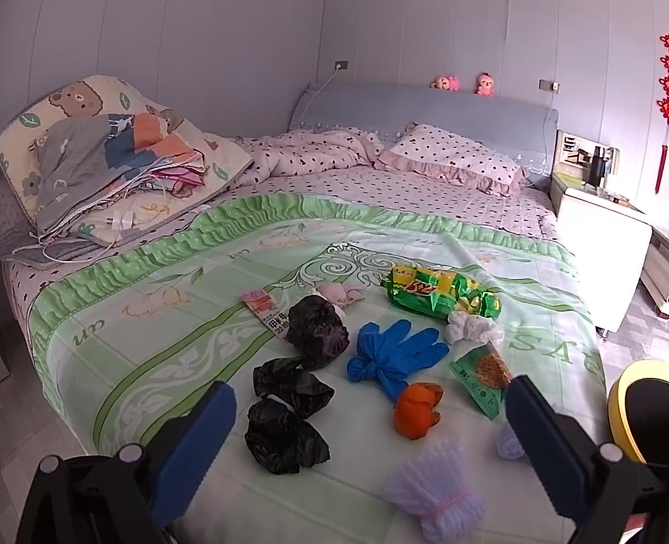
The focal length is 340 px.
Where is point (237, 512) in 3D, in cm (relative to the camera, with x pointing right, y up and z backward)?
(-8.3, -18.7, -20.7)

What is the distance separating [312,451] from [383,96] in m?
2.501

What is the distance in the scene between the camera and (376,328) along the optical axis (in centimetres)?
44.6

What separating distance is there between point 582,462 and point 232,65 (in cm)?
249.8

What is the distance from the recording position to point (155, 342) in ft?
1.295

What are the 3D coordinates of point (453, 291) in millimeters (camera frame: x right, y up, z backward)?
(176, -29, -475)

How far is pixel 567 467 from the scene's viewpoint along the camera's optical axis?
0.056 metres

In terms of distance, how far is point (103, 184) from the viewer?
76.7cm

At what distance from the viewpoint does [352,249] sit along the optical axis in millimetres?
737

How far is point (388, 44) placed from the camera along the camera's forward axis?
226.4 centimetres

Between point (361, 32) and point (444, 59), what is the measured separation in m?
0.775

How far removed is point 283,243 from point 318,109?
2.121 m

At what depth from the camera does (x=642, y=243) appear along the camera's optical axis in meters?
0.954

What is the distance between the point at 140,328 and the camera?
1.371 ft

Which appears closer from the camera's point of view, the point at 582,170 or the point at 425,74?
the point at 582,170

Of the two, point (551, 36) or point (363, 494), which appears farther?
point (551, 36)

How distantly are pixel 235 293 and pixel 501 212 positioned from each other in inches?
41.92

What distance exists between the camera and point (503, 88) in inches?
76.95

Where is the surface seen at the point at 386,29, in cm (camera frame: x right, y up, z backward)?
(37.2, 202.2, -221.4)

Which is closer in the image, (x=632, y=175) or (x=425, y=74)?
(x=632, y=175)

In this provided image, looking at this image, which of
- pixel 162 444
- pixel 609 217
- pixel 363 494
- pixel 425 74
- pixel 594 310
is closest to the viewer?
pixel 162 444

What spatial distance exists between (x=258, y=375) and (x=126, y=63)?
1.914 meters

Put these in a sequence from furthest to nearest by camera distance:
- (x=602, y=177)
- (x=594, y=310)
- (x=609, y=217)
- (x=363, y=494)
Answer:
(x=602, y=177) → (x=594, y=310) → (x=609, y=217) → (x=363, y=494)
